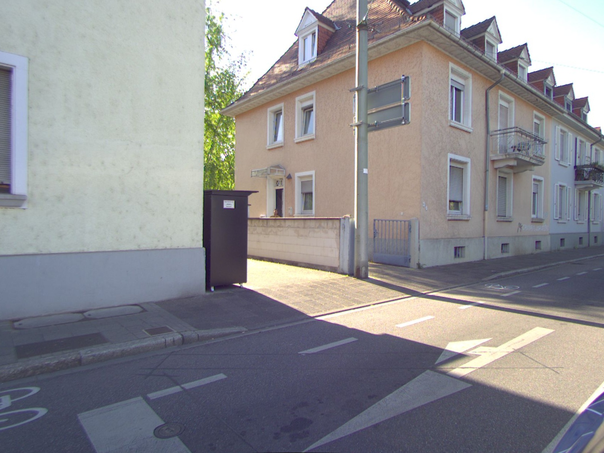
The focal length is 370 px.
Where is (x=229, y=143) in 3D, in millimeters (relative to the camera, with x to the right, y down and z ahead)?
(-5870, -6437, 30056)

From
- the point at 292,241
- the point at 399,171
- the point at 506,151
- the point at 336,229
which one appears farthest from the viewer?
the point at 506,151

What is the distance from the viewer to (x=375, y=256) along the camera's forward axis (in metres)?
13.1

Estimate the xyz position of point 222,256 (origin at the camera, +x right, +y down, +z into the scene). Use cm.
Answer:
(-161, 58, 751)

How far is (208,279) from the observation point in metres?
7.43

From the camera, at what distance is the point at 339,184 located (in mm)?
14871

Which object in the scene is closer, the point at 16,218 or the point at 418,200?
the point at 16,218

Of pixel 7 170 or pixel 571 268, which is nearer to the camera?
pixel 7 170

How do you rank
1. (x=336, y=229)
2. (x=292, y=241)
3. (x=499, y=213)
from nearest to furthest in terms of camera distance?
(x=336, y=229) → (x=292, y=241) → (x=499, y=213)

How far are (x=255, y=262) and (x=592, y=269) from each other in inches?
449

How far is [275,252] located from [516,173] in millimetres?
12082

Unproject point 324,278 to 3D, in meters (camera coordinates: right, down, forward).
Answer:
(0.52, 1.21, 9.04)

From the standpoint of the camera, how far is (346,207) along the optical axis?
14656 millimetres

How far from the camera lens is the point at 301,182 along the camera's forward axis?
16.9 meters

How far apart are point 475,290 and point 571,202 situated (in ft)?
61.3

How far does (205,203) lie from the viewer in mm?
7564

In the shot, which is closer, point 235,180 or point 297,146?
point 297,146

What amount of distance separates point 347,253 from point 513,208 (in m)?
11.1

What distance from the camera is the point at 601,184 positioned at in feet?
81.1

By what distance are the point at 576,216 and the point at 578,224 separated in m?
0.52

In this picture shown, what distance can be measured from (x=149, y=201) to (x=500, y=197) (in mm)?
15084

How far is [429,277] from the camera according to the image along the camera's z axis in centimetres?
1027

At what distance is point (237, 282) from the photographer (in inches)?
324
